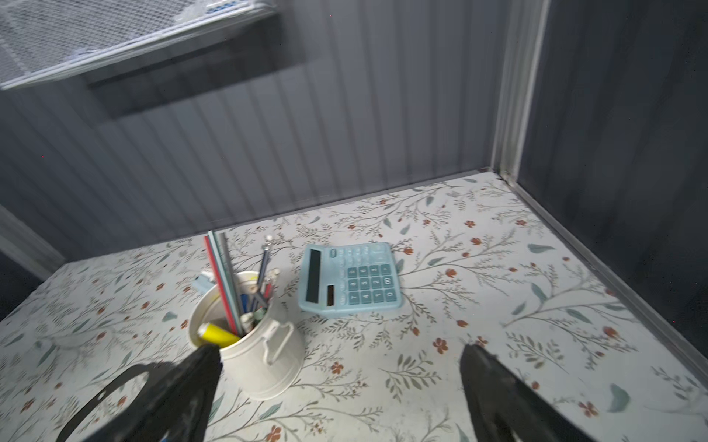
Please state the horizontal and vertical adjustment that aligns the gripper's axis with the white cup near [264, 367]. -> Left by 81 millimeters, down by 171 millimeters
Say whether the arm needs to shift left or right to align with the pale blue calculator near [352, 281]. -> Right
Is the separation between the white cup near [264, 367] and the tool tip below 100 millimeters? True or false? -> False
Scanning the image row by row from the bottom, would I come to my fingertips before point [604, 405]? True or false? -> False
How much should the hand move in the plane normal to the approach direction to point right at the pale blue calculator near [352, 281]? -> Right by 20 millimeters, down by 162 millimeters
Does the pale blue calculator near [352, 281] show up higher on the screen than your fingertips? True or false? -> True
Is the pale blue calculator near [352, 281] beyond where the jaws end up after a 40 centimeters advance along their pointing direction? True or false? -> False
